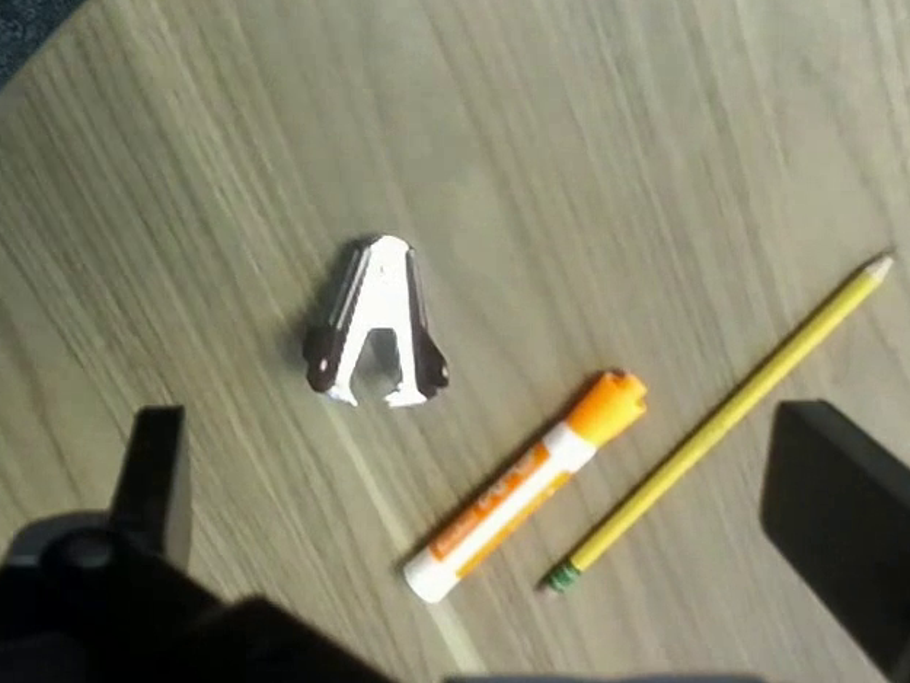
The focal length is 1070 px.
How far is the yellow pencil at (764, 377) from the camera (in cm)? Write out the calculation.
Actual size ≈ 18.2 cm
Endpoints: (549, 588), (890, 256)
Size in pixels = √((890 − 549)² + (588 − 256)²) = 476 px
Distance = focal length × actual size ÷ size in pixels = 1070 × 18.2 ÷ 476 = 40.9 cm
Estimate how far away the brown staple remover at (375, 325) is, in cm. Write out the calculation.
Actual size ≈ 4.4 cm
Endpoints: (304, 347), (424, 311)
Size in pixels = √((424 − 304)² + (347 − 311)²) = 125 px
Distance = focal length × actual size ÷ size in pixels = 1070 × 4.4 ÷ 125 = 37.7 cm
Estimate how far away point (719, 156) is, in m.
0.357
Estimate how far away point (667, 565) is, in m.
0.447
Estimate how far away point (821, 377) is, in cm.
40.2
